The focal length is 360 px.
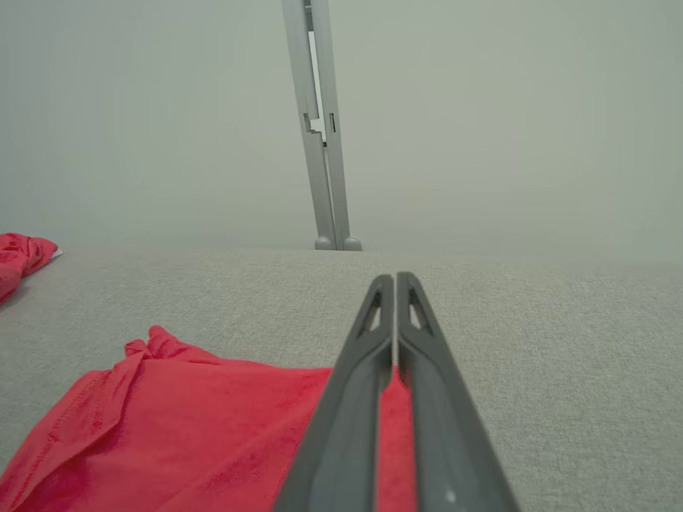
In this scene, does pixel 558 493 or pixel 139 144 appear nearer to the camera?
pixel 558 493

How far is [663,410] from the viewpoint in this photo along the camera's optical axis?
8.28 inches

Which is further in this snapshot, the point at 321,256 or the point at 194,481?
the point at 321,256

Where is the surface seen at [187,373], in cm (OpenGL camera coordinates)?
(-9.7, -7.5, -24.0)

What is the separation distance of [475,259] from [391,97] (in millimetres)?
382

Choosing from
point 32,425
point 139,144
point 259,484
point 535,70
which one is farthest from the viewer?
point 139,144

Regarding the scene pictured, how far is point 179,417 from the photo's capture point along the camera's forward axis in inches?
8.49

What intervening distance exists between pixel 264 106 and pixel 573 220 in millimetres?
652

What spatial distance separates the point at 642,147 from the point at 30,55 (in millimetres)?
1211

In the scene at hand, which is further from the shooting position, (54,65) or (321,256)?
(54,65)

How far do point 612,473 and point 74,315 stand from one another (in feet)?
1.540

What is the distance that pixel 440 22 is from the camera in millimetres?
578

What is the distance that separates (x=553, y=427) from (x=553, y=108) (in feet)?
1.911

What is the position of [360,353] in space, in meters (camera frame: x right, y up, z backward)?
(0.004, -0.021, -0.076)

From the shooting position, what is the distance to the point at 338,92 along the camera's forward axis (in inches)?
26.44

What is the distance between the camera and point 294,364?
0.285 metres

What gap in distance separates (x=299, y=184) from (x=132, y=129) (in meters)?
0.372

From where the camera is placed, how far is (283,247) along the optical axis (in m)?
0.860

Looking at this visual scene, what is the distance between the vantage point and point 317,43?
642 millimetres

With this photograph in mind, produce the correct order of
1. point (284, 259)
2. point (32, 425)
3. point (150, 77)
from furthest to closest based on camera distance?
1. point (150, 77)
2. point (284, 259)
3. point (32, 425)

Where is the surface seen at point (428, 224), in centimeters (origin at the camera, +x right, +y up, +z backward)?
(18.7, 6.7, -75.1)

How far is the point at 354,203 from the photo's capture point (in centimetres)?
76.9

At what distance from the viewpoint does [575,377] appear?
242 millimetres
